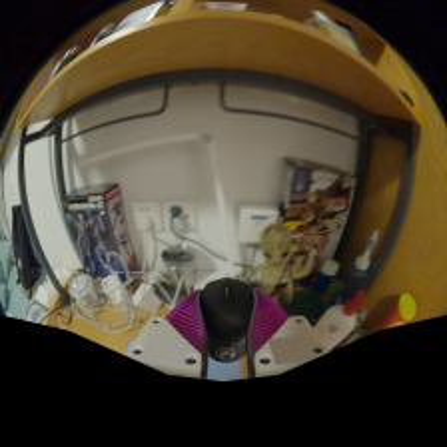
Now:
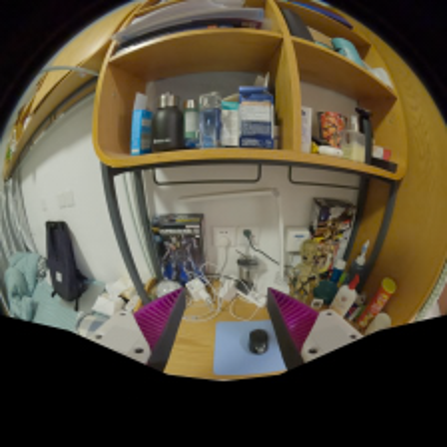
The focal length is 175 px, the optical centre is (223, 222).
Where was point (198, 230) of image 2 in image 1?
[102, 204]
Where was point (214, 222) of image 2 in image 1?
[132, 195]
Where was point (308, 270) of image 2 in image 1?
[276, 274]
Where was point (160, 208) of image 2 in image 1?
[78, 180]
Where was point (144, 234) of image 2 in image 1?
[63, 212]
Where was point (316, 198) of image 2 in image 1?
[289, 158]
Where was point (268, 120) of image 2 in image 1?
out of view
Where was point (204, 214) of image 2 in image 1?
[119, 184]
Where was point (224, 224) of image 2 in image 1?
[144, 197]
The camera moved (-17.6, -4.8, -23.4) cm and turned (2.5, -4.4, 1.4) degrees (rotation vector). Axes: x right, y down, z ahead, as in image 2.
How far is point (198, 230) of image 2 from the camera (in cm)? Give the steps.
Same point in image 1: (102, 204)
Lens distortion: too large to triangulate
Depth by eye ≈ 59.4 cm
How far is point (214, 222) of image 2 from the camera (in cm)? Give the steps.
Same point in image 1: (132, 195)
Lens distortion: too large to triangulate
Depth by eye ≈ 66.9 cm
